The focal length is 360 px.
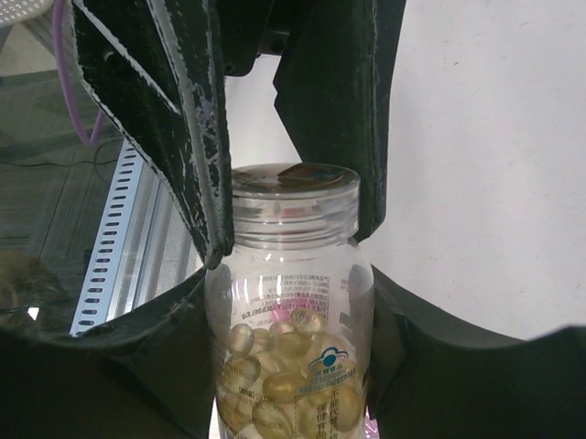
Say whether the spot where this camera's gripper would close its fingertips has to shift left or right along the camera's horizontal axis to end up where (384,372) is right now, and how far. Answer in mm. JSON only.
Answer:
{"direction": "right", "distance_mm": 26}

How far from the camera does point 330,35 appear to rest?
0.104 metres

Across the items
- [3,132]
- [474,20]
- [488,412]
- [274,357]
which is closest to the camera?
[488,412]

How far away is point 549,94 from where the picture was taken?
0.353 m

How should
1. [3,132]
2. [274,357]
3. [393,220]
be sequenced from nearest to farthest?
1. [274,357]
2. [393,220]
3. [3,132]

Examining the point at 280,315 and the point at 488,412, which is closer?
the point at 488,412

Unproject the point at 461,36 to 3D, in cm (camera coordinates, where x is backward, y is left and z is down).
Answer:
(-40.4, -19.1, -21.3)

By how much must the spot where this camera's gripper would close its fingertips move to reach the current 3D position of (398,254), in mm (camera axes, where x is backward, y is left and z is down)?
(-172, -95, 12)

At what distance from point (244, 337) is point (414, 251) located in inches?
10.22

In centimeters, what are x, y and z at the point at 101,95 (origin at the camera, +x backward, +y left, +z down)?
(-10.5, 5.8, -3.8)

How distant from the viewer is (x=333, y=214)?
0.284 feet

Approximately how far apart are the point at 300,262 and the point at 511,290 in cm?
27.4

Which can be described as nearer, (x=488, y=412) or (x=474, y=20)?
(x=488, y=412)

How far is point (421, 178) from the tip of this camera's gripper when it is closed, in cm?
23.9

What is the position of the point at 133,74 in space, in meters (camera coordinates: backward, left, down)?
(-0.108, 0.049, -0.045)

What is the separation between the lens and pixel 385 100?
0.327ft

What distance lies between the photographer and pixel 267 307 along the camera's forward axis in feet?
0.286

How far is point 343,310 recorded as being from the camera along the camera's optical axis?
9.1cm

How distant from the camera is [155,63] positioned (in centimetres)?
8.8

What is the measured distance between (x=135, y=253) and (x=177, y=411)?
330 mm

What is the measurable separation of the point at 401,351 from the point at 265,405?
1.42 inches

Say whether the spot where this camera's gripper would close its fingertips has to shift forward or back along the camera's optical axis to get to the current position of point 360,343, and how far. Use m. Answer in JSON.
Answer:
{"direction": "back", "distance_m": 0.053}

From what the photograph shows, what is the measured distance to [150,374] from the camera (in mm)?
66

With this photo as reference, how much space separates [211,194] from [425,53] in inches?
16.22

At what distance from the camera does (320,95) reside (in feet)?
0.373

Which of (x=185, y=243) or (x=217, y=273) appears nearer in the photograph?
(x=217, y=273)

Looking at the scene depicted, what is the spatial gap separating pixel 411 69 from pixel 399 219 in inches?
7.23
